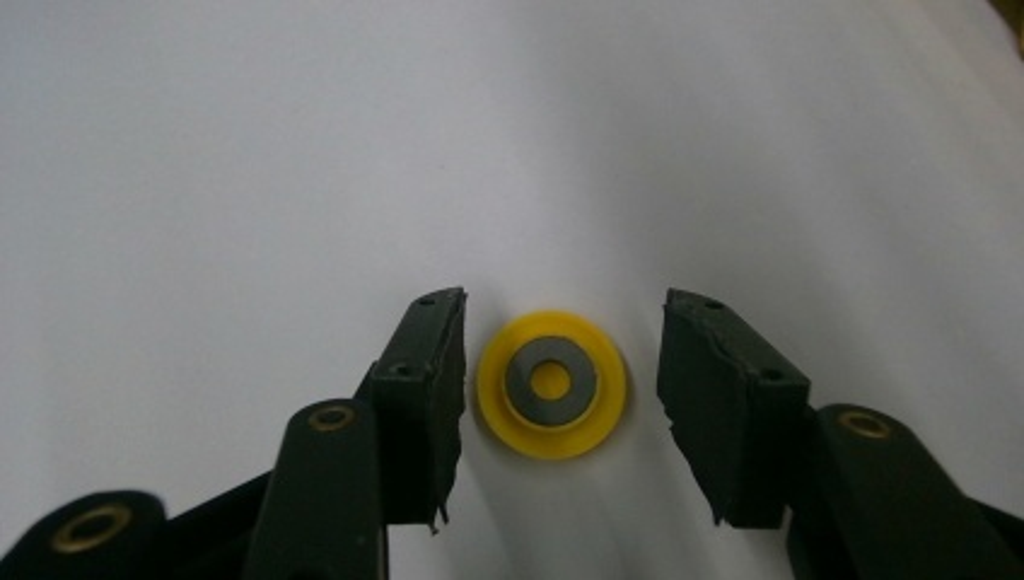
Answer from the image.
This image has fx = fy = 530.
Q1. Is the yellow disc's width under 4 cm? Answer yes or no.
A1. yes

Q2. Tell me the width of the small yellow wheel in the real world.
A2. 3.0 cm

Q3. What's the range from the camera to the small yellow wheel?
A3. 11.0 cm

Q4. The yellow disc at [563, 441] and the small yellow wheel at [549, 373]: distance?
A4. 1.4 cm

